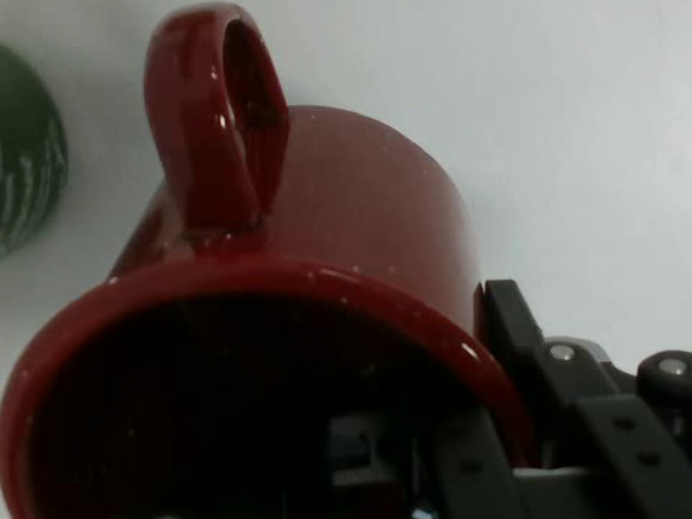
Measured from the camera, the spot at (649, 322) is 31 cm away.
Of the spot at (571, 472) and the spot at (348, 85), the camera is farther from the spot at (348, 85).
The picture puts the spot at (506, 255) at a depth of 30 cm.
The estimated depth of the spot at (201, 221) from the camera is 13 cm.
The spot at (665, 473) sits 11 cm from the camera.
